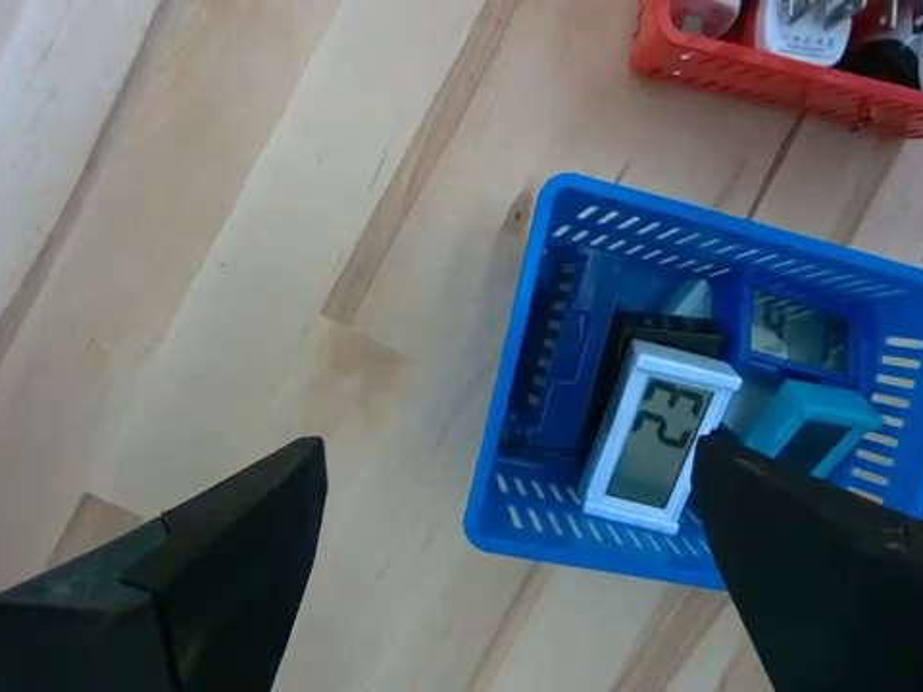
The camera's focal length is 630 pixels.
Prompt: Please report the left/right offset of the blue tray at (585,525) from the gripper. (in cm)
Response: right 3.3

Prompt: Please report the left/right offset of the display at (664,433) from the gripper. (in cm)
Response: right 6.0

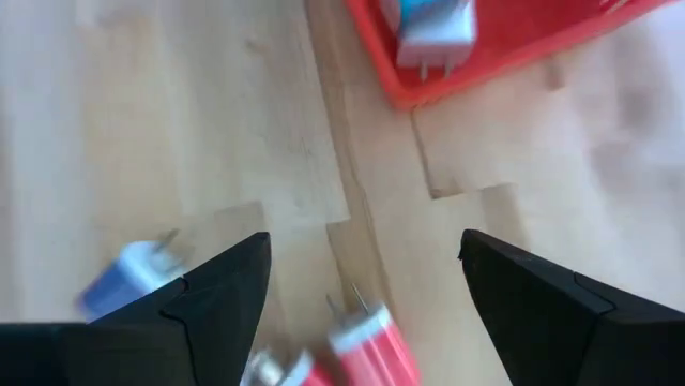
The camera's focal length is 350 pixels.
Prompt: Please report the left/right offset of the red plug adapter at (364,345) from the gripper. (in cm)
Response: left 0.1

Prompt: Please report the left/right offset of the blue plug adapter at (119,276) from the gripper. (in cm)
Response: left 11.1

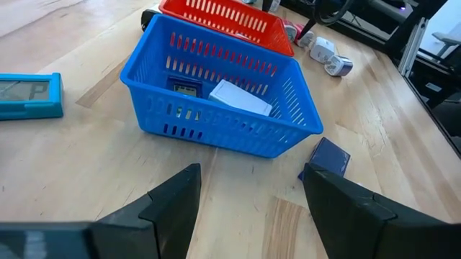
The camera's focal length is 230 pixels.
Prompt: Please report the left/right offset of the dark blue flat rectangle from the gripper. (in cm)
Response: right 8.4

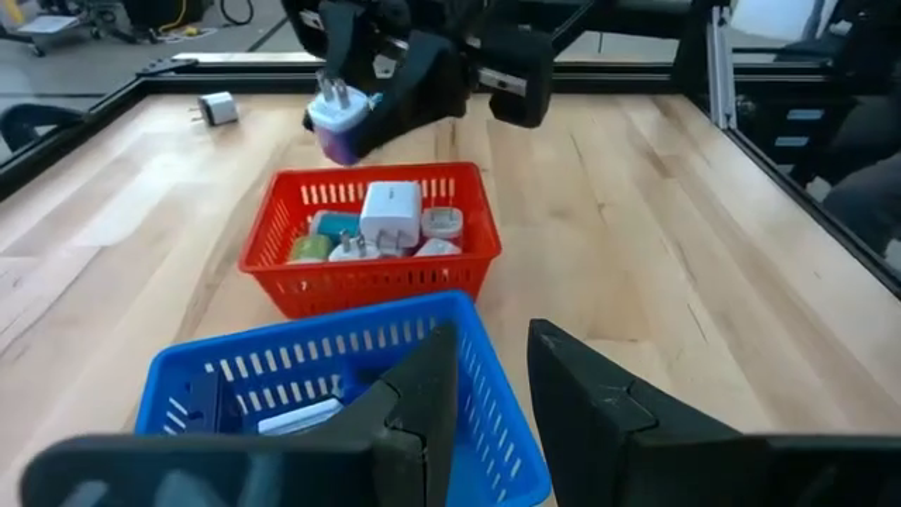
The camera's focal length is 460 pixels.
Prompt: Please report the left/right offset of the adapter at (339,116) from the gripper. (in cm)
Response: left 7.3

